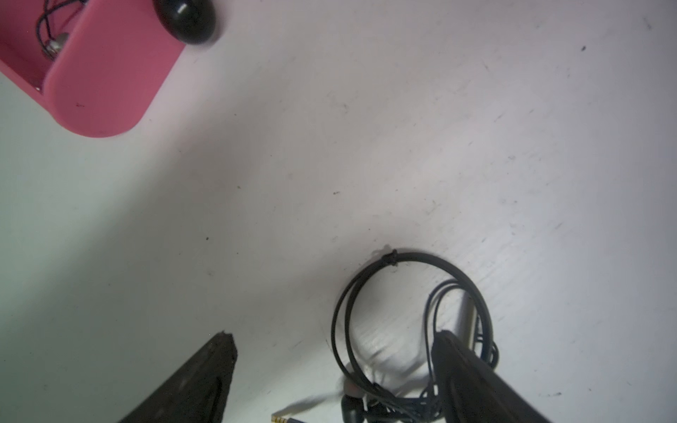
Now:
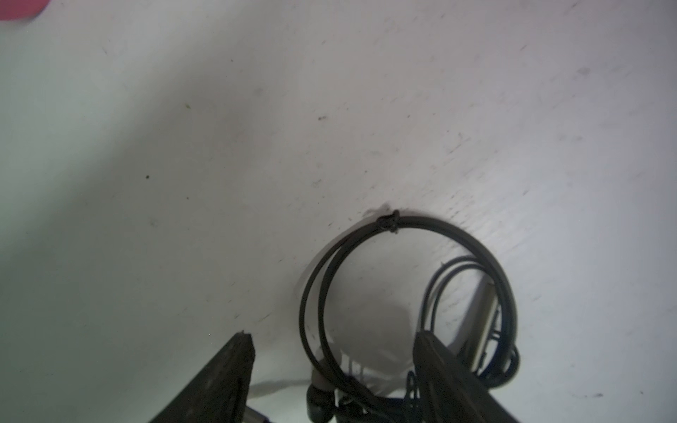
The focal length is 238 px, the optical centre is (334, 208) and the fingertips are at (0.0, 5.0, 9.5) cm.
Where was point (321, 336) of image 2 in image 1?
[349, 353]
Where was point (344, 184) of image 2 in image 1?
[355, 236]
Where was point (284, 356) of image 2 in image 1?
[315, 375]
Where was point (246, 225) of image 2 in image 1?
[283, 271]
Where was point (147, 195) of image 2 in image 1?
[206, 252]
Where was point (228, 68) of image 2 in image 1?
[268, 160]
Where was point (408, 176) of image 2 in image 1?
[399, 231]
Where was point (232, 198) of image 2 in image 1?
[272, 252]
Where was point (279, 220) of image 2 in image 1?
[308, 265]
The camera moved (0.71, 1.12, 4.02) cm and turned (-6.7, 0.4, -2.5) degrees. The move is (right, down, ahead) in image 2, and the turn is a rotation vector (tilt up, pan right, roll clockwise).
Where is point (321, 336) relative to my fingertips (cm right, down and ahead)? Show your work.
In image 1: (349, 353)
Lens distortion: small, but non-square pixels can throw off triangulation
Depth ≈ 10.8 cm
Right of the camera ≈ -0.6 cm
Down from the camera ≈ 5.4 cm
Offset = (right, down, depth) − fingertips = (-0.6, 5.4, 10.8) − (0.0, 5.0, 9.5) = (-0.6, 0.4, 1.3) cm
Between the fingers? maybe
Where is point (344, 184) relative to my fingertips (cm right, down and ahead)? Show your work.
In image 1: (355, 236)
Lens distortion: small, but non-square pixels can throw off triangulation
Depth ≈ 10.2 cm
Right of the camera = (x − centre x) × depth / focal length = (344 − 334) × 10.2 / 238 = 0.4 cm
Down from the camera = (y − centre y) × depth / focal length = (184 − 208) × 10.2 / 238 = -1.0 cm
Offset = (right, down, depth) − fingertips = (0.4, -1.0, 10.2) − (0.0, 5.0, 9.5) = (0.4, -6.0, 0.7) cm
Between the fingers? no
